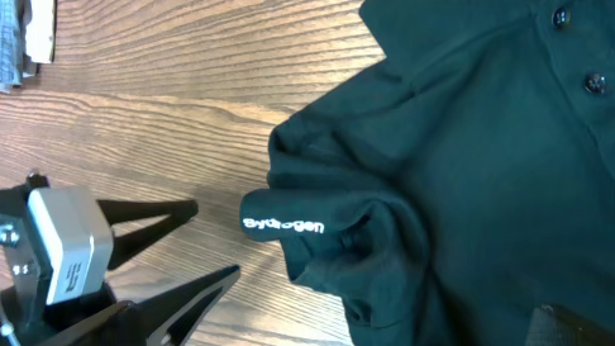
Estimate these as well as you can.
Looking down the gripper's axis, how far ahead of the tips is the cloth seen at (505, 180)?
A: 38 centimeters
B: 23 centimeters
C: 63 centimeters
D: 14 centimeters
D: 14 centimeters

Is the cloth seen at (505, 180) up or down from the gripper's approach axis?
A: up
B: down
B: down

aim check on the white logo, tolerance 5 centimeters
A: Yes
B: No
B: No

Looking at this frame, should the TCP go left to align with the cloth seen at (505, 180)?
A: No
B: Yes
A: No

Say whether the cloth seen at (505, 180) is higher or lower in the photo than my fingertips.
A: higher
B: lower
A: higher

